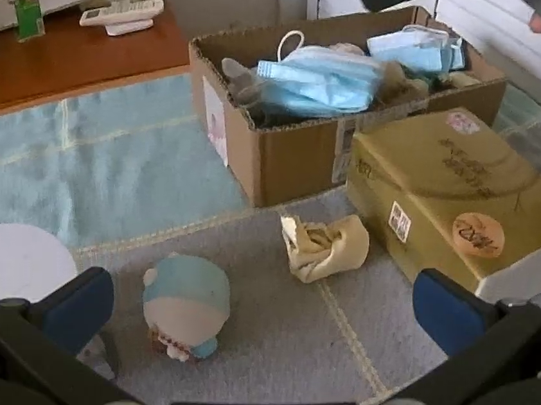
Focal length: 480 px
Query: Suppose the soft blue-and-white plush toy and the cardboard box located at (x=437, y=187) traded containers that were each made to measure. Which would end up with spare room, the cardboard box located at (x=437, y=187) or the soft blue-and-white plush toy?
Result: The soft blue-and-white plush toy
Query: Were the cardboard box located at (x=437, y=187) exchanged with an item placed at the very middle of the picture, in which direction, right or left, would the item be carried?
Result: Right
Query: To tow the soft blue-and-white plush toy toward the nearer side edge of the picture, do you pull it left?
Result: Yes
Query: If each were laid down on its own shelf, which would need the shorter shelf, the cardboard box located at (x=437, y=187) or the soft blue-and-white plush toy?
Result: The soft blue-and-white plush toy
